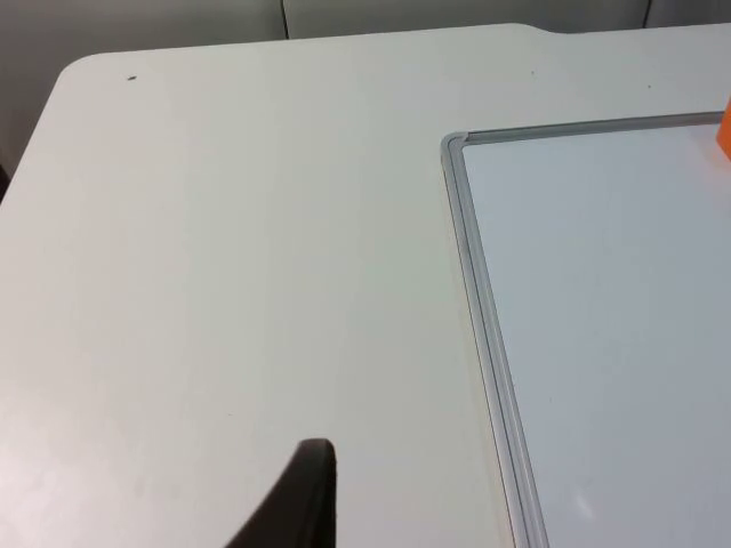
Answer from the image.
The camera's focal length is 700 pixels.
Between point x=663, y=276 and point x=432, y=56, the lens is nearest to point x=663, y=276.
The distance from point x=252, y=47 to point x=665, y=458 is 56.6 cm.
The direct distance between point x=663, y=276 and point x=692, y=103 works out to 22.4 cm.
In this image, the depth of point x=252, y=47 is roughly 74.0 cm.
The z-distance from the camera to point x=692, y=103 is 63.0 cm.
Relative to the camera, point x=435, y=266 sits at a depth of 51.6 cm.
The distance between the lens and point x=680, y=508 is 38.5 cm.
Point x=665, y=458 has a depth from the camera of 40.4 cm.
